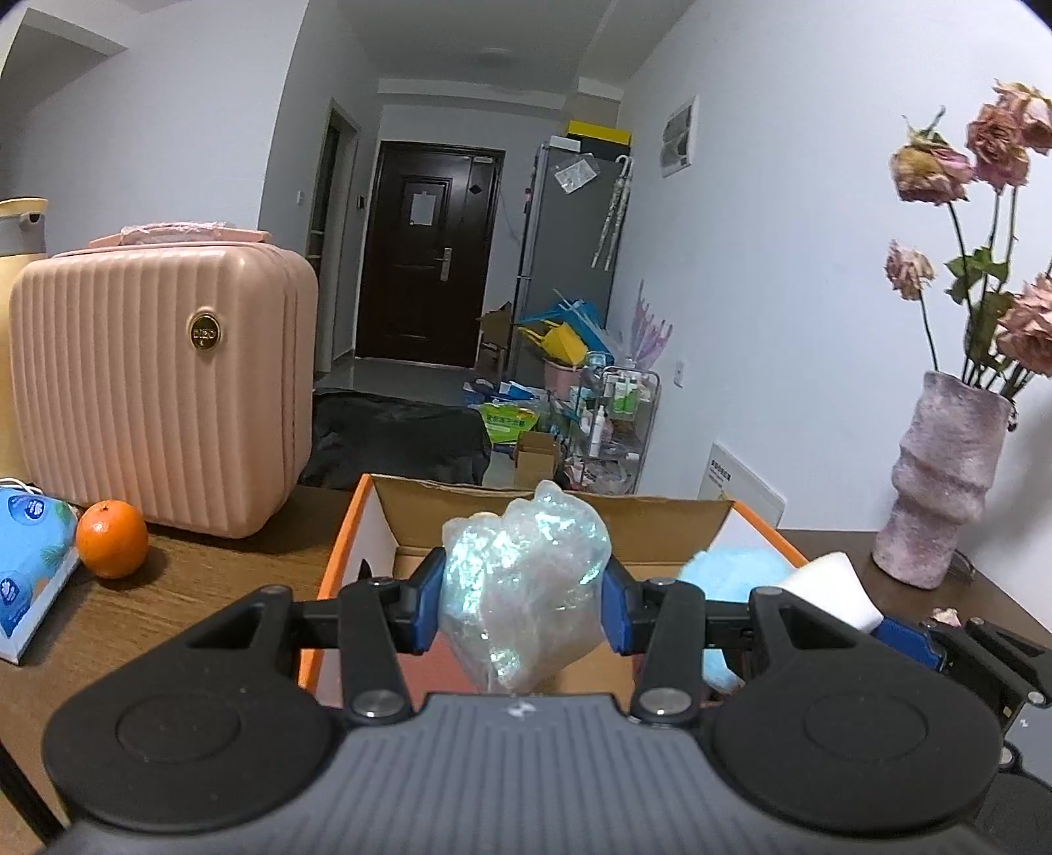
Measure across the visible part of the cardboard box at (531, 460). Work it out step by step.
True size ≈ 18.0 cm
Edges: (514, 459), (557, 463)
Apparent size = √((557 − 514)² + (463 − 459)²) = 43 px
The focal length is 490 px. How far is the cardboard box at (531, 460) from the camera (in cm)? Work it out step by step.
Depth = focal length × true size ÷ apparent size = 490 × 18.0 ÷ 43 = 205.1 cm
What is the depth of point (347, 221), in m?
3.633
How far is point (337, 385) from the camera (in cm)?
361.6
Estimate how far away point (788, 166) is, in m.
1.060
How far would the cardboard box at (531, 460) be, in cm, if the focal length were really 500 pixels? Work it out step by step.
Depth = focal length × true size ÷ apparent size = 500 × 18.0 ÷ 43 = 209.3 cm
